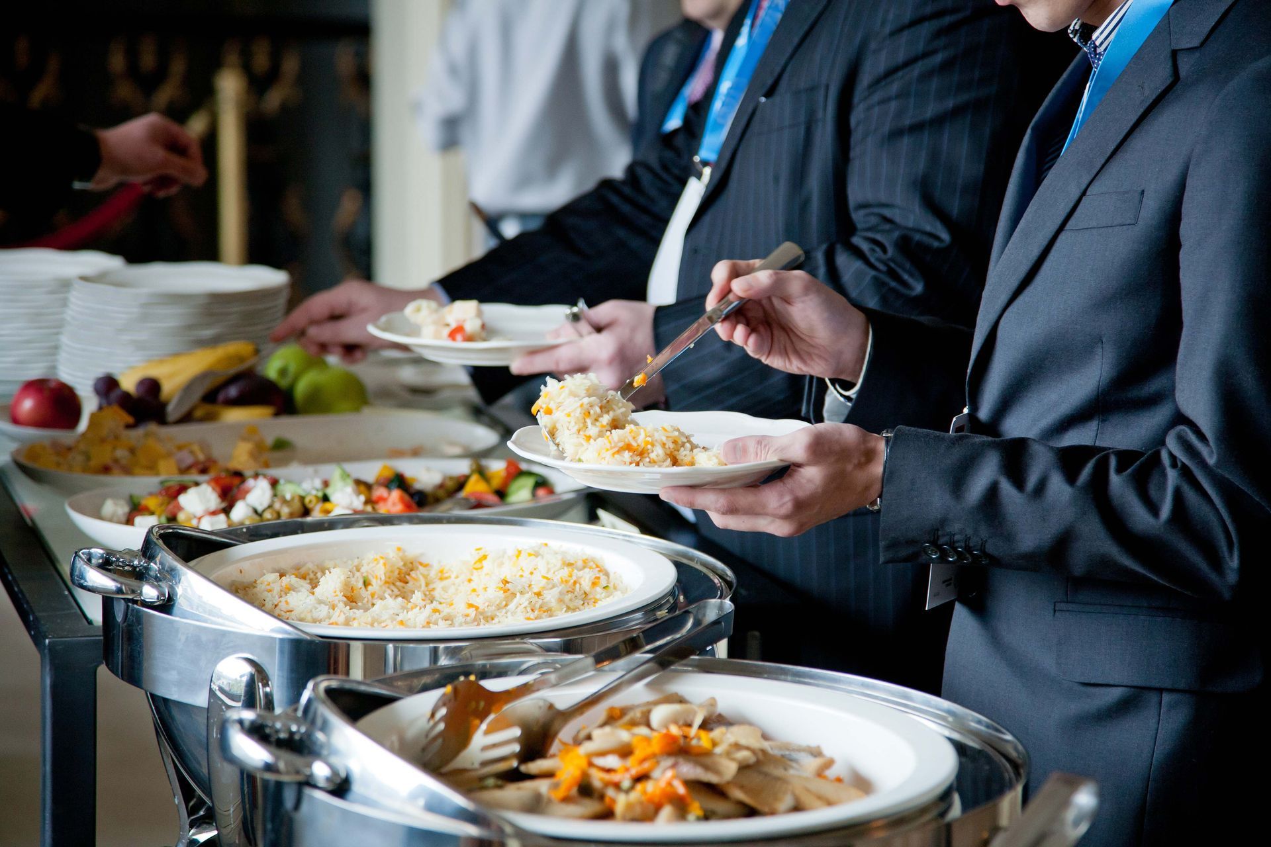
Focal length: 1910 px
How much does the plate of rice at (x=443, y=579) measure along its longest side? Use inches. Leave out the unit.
14.0

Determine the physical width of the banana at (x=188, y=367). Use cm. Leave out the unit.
3.0

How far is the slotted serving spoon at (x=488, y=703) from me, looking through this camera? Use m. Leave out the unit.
1.144

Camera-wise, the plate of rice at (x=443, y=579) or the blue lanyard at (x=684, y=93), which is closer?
plate of rice

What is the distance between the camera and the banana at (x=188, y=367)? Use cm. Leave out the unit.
221.1

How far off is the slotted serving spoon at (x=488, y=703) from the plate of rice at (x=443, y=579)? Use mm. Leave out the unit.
296

